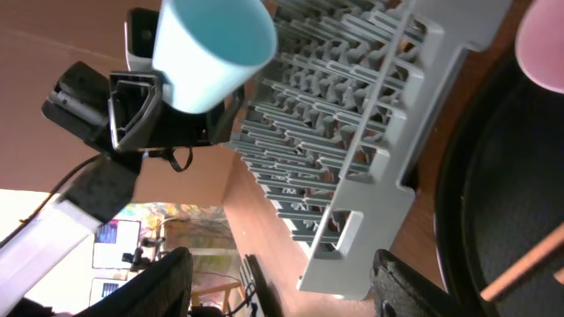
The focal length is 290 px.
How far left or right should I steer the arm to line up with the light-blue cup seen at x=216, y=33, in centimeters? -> Approximately 3.9 centimeters to the left.
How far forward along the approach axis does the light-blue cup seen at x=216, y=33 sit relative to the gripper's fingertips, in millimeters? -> About 116 millimeters along the axis.
